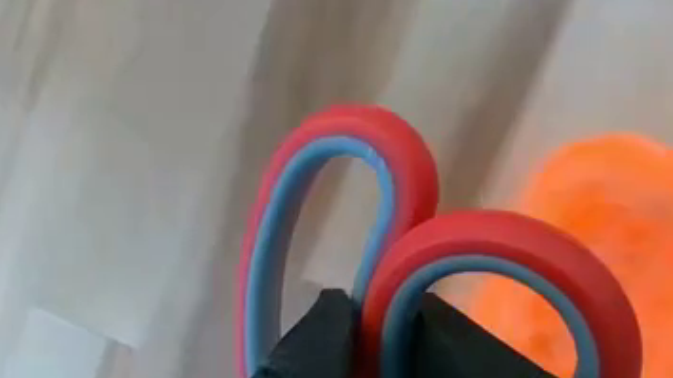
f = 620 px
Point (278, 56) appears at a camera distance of 20.6 cm.
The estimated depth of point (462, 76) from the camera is 20.1 cm.
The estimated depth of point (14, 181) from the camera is 21.7 cm.
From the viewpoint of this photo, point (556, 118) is 19.9 cm away.
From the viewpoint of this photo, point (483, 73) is 20.0 cm away.
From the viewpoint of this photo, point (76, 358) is 21.9 cm away.
